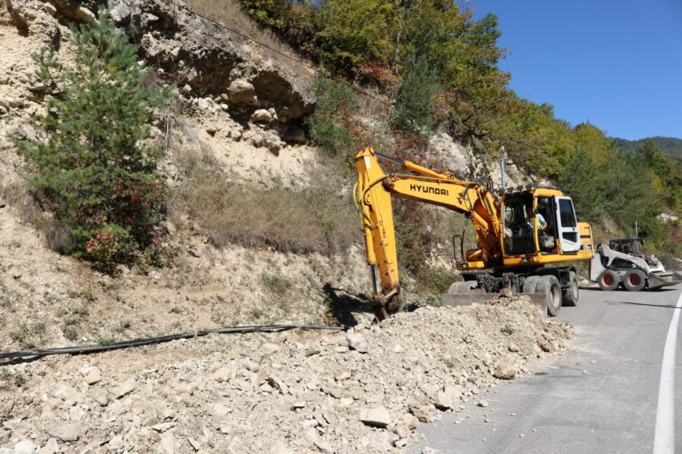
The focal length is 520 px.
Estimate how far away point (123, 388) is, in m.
5.340
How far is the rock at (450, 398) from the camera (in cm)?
606.6
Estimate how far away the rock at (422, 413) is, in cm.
570.7
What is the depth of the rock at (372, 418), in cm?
532.4
